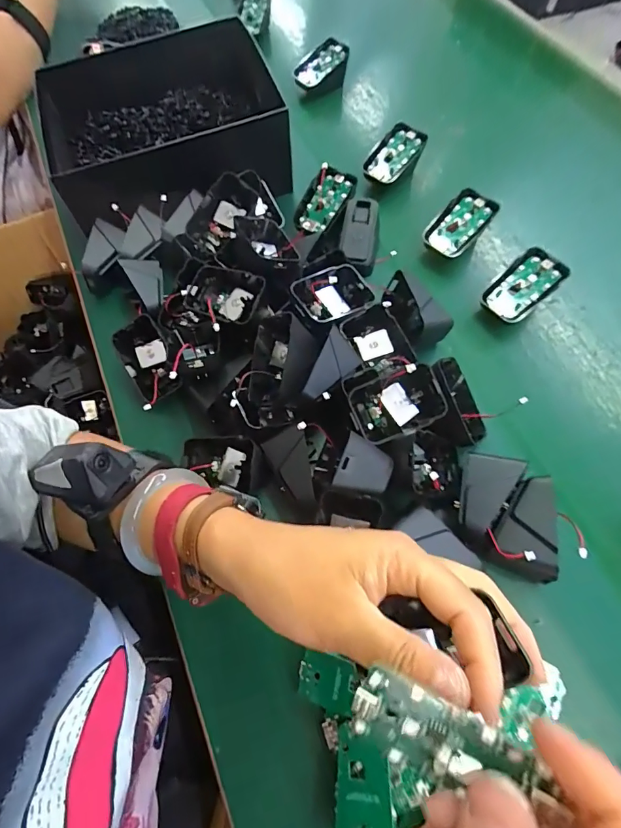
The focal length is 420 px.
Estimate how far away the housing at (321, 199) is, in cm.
41.3
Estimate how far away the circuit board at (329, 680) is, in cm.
27.0
